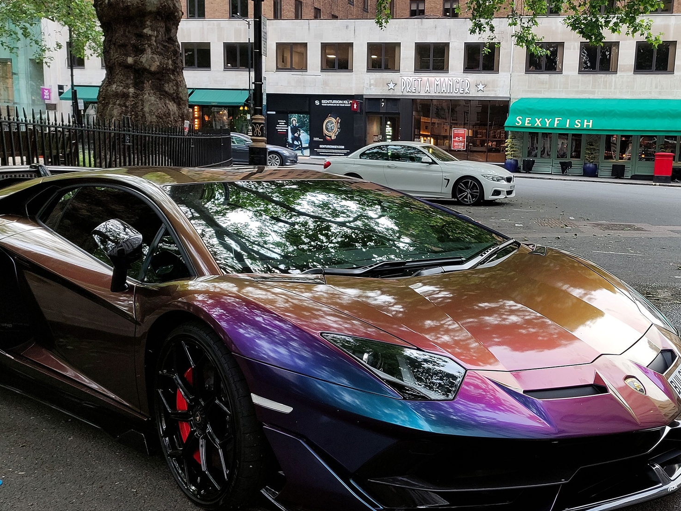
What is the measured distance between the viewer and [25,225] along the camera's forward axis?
4508mm

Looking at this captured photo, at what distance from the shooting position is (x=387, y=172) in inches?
763

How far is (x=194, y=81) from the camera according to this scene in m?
48.9

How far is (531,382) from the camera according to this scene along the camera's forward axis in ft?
8.72

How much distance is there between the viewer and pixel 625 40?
131ft

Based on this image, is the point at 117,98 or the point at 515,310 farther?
the point at 117,98

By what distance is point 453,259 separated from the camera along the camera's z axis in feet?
12.2

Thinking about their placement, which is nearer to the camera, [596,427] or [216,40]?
[596,427]

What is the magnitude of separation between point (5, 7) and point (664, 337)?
34.4 metres

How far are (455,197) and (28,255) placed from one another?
15.0 m

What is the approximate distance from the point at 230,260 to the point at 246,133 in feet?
142

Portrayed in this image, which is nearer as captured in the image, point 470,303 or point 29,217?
point 470,303

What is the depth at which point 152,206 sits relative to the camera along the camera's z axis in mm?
3818

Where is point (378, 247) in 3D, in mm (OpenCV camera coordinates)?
(179, -36, 3742)

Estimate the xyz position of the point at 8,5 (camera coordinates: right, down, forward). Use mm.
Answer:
(-12411, -9339, 32646)

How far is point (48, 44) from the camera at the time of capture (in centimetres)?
5238

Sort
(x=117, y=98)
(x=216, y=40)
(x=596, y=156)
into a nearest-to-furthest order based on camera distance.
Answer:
1. (x=117, y=98)
2. (x=596, y=156)
3. (x=216, y=40)

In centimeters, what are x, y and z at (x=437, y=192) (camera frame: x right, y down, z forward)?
(228, -147, 1881)

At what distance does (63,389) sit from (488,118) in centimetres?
4249

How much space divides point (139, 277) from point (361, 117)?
43.9 meters

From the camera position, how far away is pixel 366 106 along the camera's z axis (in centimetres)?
4639

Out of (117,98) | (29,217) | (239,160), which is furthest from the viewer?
(239,160)

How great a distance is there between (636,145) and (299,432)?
133 ft
